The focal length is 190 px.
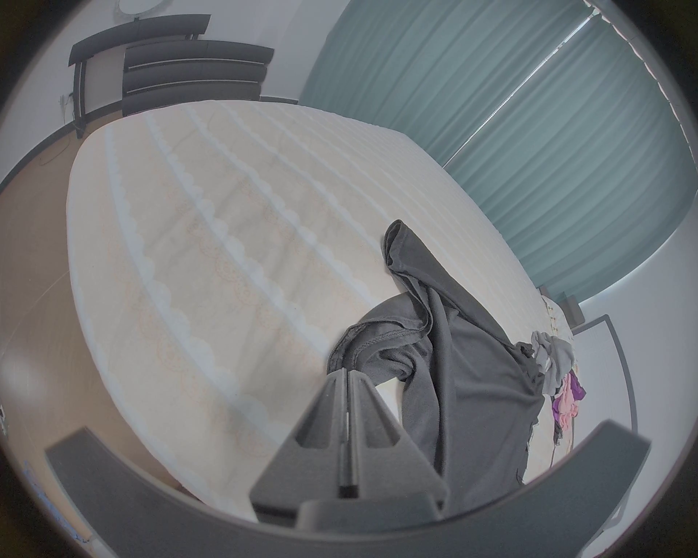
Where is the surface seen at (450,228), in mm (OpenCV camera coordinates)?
(267, -132, 447)

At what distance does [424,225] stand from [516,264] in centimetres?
91.5

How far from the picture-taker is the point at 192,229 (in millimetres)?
143

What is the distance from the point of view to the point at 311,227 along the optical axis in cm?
21.5

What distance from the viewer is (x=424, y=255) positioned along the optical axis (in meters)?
0.24

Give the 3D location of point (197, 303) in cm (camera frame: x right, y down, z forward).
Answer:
(-11.6, 1.9, 12.1)

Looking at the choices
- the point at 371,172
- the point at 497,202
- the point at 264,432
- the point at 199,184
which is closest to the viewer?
the point at 264,432

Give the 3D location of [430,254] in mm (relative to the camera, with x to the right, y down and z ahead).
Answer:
(115, -35, 248)

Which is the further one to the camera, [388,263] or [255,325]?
[388,263]

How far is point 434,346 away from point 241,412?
0.657ft

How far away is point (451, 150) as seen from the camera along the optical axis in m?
1.14

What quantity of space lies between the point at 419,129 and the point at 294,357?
172.8 cm

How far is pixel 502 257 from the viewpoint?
0.67m

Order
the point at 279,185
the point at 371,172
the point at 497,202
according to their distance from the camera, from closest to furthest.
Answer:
the point at 279,185 → the point at 371,172 → the point at 497,202

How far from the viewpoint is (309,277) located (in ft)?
0.60

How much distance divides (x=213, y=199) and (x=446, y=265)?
37.3 cm

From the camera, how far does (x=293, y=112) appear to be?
1.266 ft

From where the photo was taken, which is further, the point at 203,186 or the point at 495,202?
the point at 495,202

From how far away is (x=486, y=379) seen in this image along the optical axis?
236mm

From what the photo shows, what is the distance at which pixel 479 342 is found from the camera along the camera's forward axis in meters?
0.27

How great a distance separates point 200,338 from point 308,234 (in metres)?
0.15

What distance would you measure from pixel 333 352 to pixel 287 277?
7.9 cm

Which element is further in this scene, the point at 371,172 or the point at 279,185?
the point at 371,172
